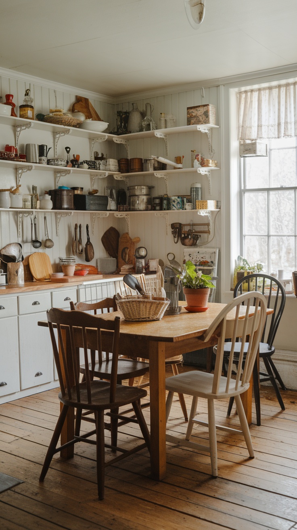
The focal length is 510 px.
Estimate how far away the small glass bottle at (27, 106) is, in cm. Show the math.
Edges: (26, 89), (26, 119)
Physical size across the view ≈ 26.6 cm
Size in the image = 119 - 89 = 30 px
Depth = focal length * physical size / size in the image = 510 * 26.6 / 30 = 452.2 cm
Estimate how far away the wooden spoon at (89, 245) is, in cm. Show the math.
Edges: (87, 224), (89, 262)
Physical size across the view ≈ 39.7 cm
Size in the image = sqrt((89 - 87)^2 + (262 - 224)^2) = 38 px
Depth = focal length * physical size / size in the image = 510 * 39.7 / 38 = 532.8 cm
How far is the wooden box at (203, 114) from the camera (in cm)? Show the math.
Edges: (186, 114), (216, 114)
Physical size across the view ≈ 28.1 cm
Size in the image = 216 - 186 = 30 px
Depth = focal length * physical size / size in the image = 510 * 28.1 / 30 = 477.7 cm
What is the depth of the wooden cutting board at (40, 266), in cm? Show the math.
Edges: (41, 252), (41, 281)
Physical size across the view ≈ 27.0 cm
Size in the image = 281 - 252 = 29 px
Depth = focal length * physical size / size in the image = 510 * 27.0 / 29 = 474.8 cm
